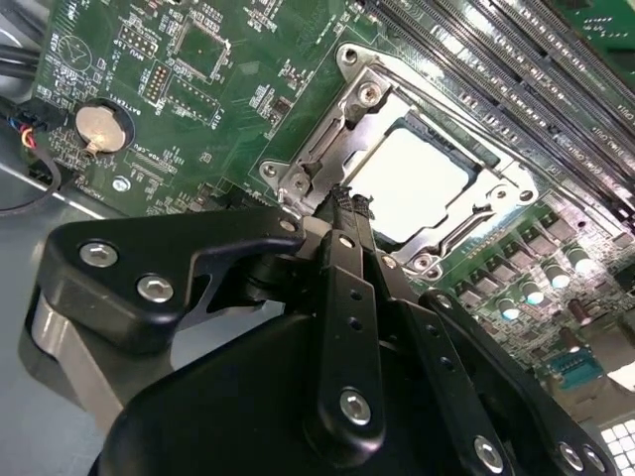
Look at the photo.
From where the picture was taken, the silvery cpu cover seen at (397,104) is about 14.2cm away.
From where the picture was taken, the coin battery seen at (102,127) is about 15.6cm away.
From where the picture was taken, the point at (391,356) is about 8.9cm away.
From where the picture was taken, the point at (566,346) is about 20.6cm away.
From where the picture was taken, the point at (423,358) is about 8.2cm away.
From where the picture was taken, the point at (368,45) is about 13.7cm away.
